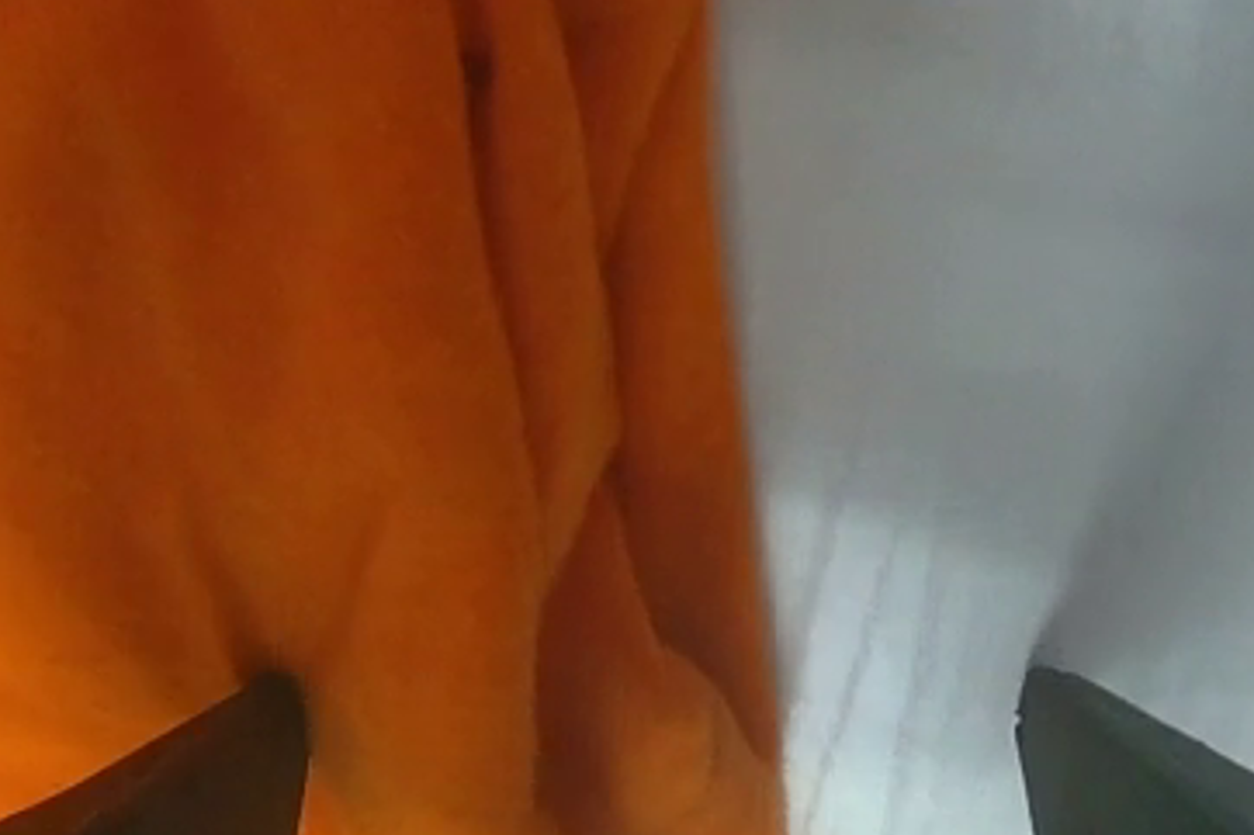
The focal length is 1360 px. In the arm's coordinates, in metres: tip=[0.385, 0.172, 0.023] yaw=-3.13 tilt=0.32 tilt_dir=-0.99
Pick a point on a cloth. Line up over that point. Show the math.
Cloth: pixel (136, 271)
Spot straight below the gripper: (656, 711)
Offset right in the picture ≈ -0.044 m
Offset up in the picture ≈ 0.052 m
Picture right, in the arm's axes = (cos(yaw), sin(yaw)) = (cos(-3.13), sin(-3.13)) = (-1.000, -0.012)
Picture up, in the arm's axes = (-sin(yaw), cos(yaw)) = (0.012, -1.000)
Move = offset right · picture right + offset up · picture up = -0.044 · (-1.000, -0.012) + 0.052 · (0.012, -1.000) = (0.045, -0.051) m
Target = tip + move = (0.385, 0.172) + (0.045, -0.051) = (0.430, 0.121) m
Distance to move = √(0.045² + (-0.051)²) = 0.068 m
Lined up before the move (within 0.02 m)? 0.068 ≥ 0.02, so no
